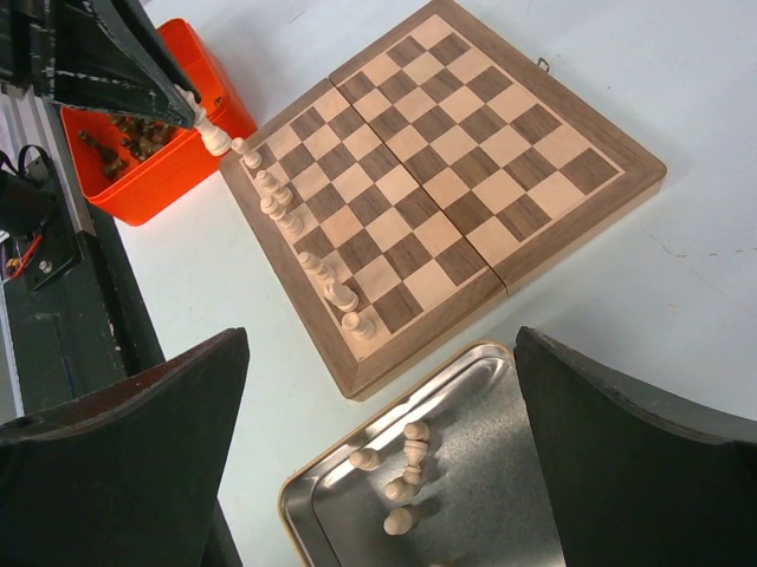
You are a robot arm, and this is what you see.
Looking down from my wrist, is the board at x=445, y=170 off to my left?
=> nope
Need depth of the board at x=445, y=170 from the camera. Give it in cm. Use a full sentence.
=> The picture puts the board at x=445, y=170 at a depth of 38.1 cm.
